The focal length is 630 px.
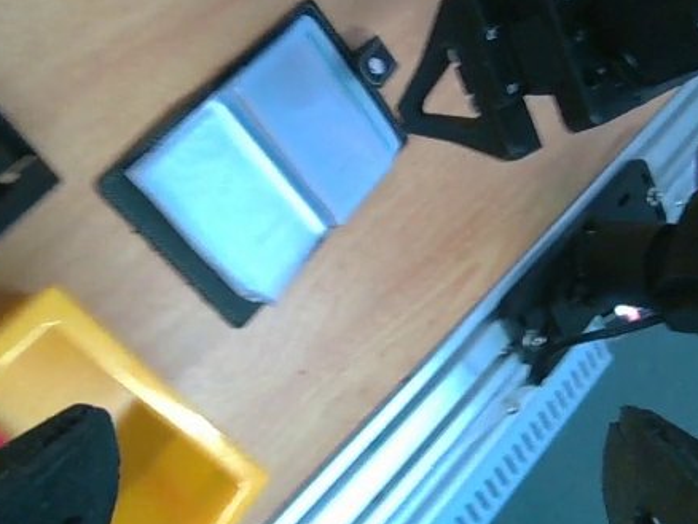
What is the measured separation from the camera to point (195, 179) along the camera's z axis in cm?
30.4

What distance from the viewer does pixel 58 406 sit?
28.6 centimetres

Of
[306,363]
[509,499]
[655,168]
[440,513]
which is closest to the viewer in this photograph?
[306,363]

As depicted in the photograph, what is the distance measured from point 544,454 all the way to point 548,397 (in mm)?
43

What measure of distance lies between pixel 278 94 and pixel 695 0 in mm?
196

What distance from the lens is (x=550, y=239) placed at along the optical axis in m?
0.461

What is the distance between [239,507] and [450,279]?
210 millimetres

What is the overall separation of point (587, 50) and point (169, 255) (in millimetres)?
206

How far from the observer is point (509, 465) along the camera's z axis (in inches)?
17.74

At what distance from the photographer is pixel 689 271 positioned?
36.8 cm

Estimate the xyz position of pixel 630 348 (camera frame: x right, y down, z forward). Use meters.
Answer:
(0.235, 0.071, 0.523)

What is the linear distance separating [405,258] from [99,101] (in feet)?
0.649

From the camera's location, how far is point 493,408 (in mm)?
438

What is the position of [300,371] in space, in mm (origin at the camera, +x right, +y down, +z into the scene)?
(-27, 61, 356)

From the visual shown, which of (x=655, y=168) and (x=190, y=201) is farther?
(x=655, y=168)

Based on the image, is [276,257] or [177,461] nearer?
[177,461]

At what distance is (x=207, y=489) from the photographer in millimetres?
268

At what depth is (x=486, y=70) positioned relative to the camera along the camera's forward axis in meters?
0.224

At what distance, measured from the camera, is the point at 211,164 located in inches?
12.10

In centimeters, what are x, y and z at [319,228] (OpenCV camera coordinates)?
(-1.6, -1.9, 33.9)

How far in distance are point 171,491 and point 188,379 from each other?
0.056 meters

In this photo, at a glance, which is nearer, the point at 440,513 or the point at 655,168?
the point at 440,513

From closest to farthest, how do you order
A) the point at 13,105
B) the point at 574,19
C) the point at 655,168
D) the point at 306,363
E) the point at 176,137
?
the point at 574,19
the point at 13,105
the point at 176,137
the point at 306,363
the point at 655,168
